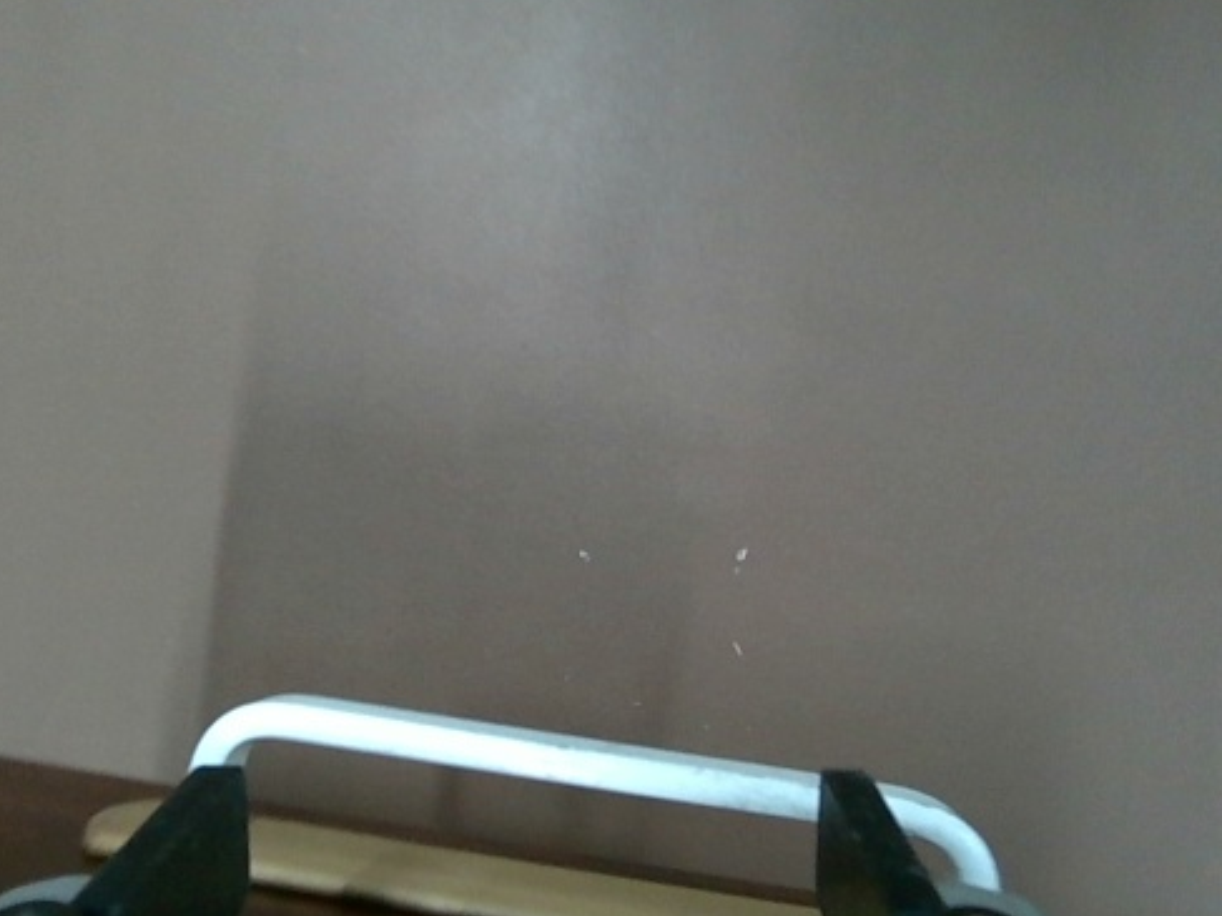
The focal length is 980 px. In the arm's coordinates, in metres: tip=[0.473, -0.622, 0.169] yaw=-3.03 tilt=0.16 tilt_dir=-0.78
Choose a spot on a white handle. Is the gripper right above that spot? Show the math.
White handle: pixel (565, 759)
Going straight down, the gripper lands at: (615, 647)
Error right in the image ≈ -0.004 m
Error up in the image ≈ -0.009 m
Image right, in the arm's axes = (cos(yaw), sin(yaw)) = (cos(-3.03), sin(-3.03)) = (-0.994, -0.111)
Image up, in the arm's axes = (-sin(yaw), cos(yaw)) = (0.111, -0.994)
Move = error right × image right + error up × image up = -0.004 × (-0.994, -0.111) + (-0.009) × (0.111, -0.994) = (0.003, 0.009) m
Goal = tip + move = (0.473, -0.622) + (0.003, 0.009) = (0.476, -0.613) m
Distance to move = √(0.003² + 0.009²) = 0.009 m
Lined up (within 0.02 m)? 0.009 < 0.02, so yes
